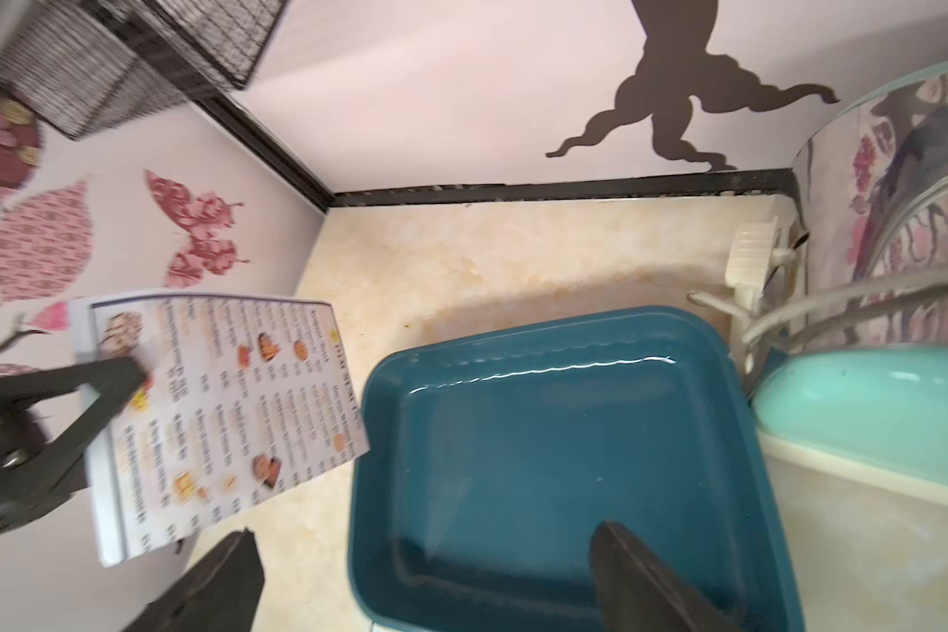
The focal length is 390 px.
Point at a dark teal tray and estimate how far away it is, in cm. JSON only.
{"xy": [537, 431], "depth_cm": 40.7}
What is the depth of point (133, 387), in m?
0.224
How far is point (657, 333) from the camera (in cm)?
34.0
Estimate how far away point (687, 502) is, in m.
0.325
